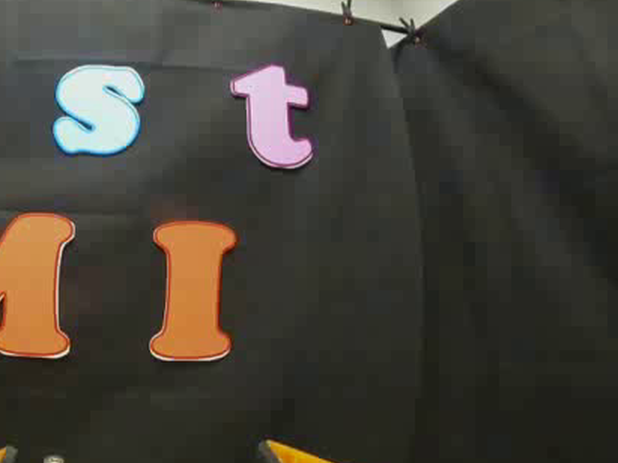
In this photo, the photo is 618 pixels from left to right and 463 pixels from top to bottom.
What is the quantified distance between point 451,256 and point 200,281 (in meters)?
0.63

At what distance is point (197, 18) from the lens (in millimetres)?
1221

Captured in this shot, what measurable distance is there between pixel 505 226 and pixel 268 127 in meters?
0.64

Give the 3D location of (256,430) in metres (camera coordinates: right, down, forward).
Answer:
(-0.086, 0.486, 0.968)

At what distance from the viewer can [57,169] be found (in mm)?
932

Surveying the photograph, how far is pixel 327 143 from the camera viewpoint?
123.0cm

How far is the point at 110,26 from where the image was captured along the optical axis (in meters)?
1.11

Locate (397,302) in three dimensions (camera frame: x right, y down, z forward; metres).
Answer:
(0.230, 0.194, 1.188)

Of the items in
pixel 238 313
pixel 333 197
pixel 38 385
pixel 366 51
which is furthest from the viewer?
pixel 366 51

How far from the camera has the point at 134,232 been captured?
0.96 meters

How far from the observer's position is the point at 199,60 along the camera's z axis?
1.16 m

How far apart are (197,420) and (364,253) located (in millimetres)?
582

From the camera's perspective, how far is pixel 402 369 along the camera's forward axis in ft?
3.79

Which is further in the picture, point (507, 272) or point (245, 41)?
point (245, 41)

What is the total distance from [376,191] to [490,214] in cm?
30.7

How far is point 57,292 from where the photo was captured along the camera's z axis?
862 millimetres

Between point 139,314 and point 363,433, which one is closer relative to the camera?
point 139,314

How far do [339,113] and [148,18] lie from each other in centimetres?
59.6

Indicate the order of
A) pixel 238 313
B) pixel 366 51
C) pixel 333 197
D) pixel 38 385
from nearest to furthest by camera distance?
1. pixel 38 385
2. pixel 238 313
3. pixel 333 197
4. pixel 366 51

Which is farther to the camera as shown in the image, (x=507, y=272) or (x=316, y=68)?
(x=316, y=68)

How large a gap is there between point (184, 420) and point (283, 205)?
1.919 feet

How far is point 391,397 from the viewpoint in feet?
3.69

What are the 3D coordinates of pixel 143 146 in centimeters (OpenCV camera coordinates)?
(-36.4, -22.1, 102.6)
